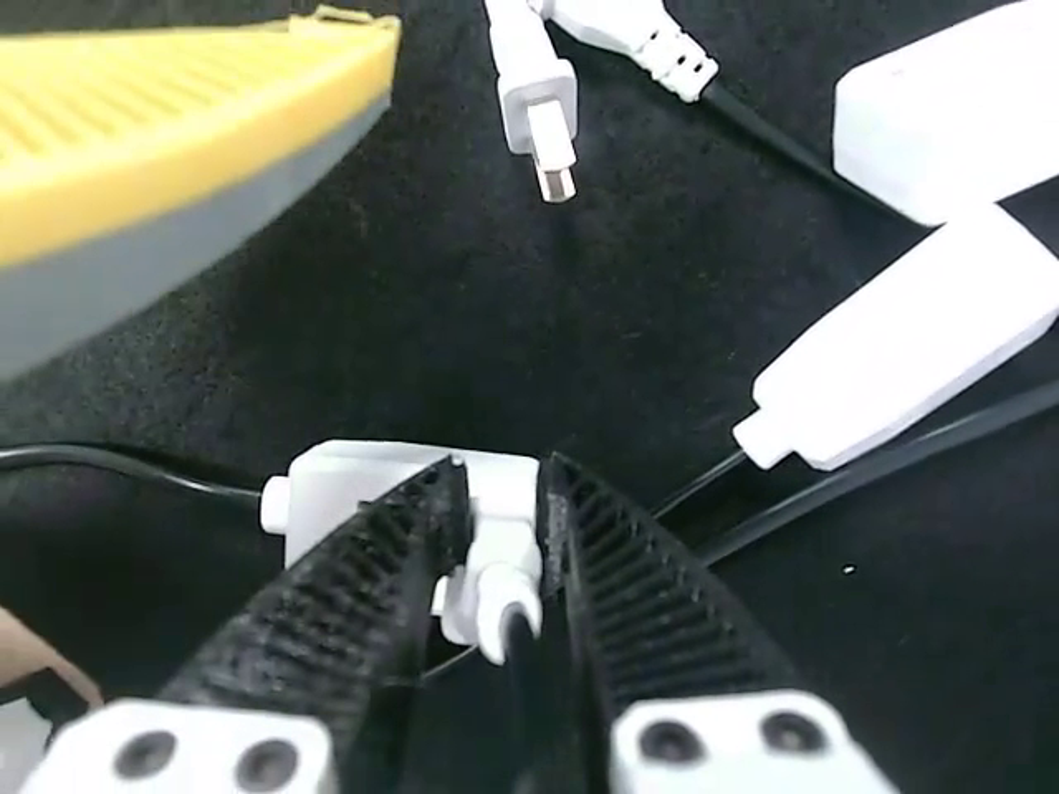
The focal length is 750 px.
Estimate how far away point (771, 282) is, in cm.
15.4
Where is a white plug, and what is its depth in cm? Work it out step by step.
Pixel: (972, 296)
Edge pixels: (857, 293), (937, 406)
Size in the image = √((937 - 857)² + (406 - 293)²) = 138 px
Physical size ≈ 2.3 cm
Distance from the camera = focal length · physical size / size in the image = 750 · 2.3 / 138 = 12.5 cm
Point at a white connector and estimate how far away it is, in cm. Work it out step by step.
Pixel: (538, 83)
Edge pixels: (500, 105), (577, 93)
Size in the image = √((577 - 500)² + (105 - 93)²) = 78 px
Physical size ≈ 1.5 cm
Distance from the camera = focal length · physical size / size in the image = 750 · 1.5 / 78 = 14.4 cm
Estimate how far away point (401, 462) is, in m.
0.142
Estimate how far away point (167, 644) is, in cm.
16.6
